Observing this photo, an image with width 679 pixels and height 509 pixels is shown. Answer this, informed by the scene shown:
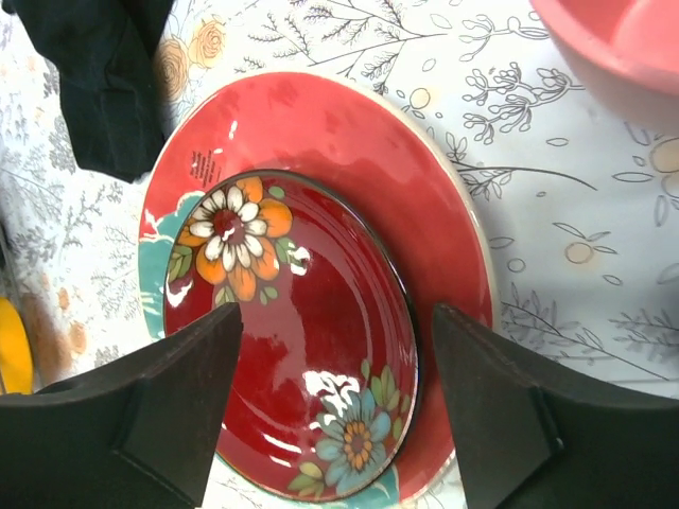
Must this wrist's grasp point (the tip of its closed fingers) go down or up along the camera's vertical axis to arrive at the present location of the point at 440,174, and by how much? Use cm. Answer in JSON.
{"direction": "up", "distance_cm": 4.9}

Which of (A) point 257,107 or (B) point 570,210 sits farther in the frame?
(A) point 257,107

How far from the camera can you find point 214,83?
0.24 m

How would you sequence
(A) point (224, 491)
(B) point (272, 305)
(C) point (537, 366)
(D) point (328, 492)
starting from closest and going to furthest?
(C) point (537, 366) < (D) point (328, 492) < (B) point (272, 305) < (A) point (224, 491)

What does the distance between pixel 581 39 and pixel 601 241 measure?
11.1 cm

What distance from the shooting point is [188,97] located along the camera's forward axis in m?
0.26

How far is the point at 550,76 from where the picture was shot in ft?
0.49

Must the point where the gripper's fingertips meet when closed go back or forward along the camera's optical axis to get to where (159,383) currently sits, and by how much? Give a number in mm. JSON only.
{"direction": "back", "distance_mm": 64}

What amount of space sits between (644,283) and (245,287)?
0.567ft

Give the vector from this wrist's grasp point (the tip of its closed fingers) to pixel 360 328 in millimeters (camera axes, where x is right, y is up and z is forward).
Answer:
(10, -11, 33)

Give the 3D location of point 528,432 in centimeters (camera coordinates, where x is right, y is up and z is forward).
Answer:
(3.4, -3.1, 7.4)

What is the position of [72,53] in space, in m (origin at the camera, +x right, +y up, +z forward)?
(-0.162, 0.124, 0.249)

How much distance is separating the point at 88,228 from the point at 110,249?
1.37 inches

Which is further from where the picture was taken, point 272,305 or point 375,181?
point 272,305

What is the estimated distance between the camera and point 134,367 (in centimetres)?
8.8

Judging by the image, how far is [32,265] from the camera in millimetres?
402

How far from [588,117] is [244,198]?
0.15 meters

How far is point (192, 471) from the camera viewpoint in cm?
10.3

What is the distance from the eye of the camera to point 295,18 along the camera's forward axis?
0.680 feet

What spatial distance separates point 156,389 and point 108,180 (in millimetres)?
282

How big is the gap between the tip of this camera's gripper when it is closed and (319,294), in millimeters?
45

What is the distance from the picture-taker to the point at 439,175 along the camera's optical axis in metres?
0.15

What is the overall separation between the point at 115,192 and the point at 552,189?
294 millimetres

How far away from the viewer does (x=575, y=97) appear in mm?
147

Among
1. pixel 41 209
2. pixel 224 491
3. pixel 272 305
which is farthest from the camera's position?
pixel 41 209

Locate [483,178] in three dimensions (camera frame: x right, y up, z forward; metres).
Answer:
(0.058, 0.032, 0.167)
